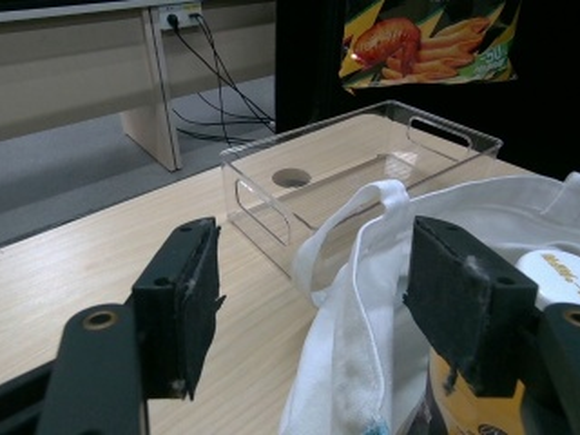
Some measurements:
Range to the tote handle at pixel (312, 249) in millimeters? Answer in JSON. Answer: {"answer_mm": 245}
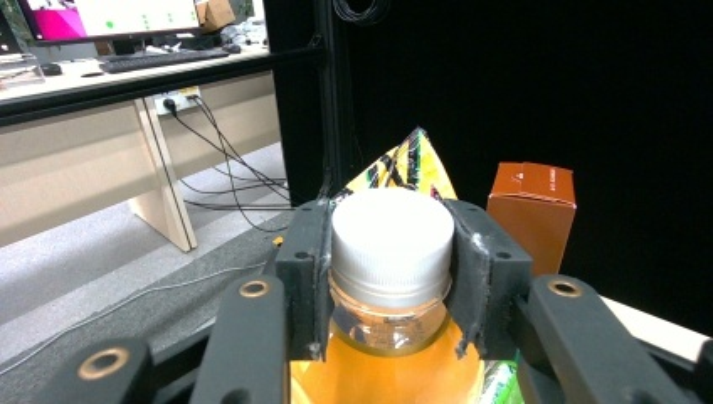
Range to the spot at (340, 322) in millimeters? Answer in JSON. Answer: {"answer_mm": 90}
